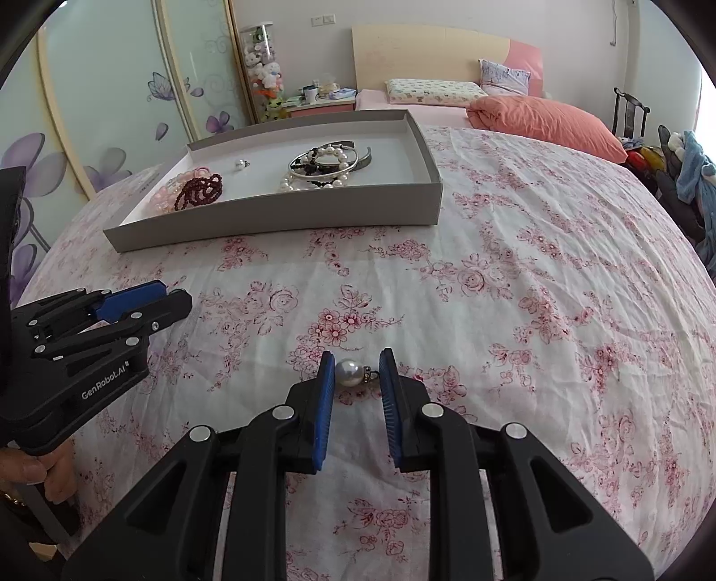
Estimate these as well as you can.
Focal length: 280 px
Let me know the depth of the pearl earring @ (350, 373).

About 11.7 cm

Please report the distance between the lens and the orange pillow @ (546, 125).

About 73.3 cm

Does the bed @ (514, 277) appear closer to the camera than the spot at pixel (441, 343) in this picture? (Y/N)

N

How far is the spot at pixel (324, 349) from me, looking through this camera?

About 13.5 cm

For this image, determine the depth of the spot at pixel (292, 370).

About 12.9 cm

What distance is the spot at pixel (214, 154) from the camera at?

About 32.4 cm

i need the depth for the spot at pixel (315, 317)

About 14.8 cm

In this image, is the spot at pixel (332, 269) over 11 cm away from the camera? (Y/N)

Y

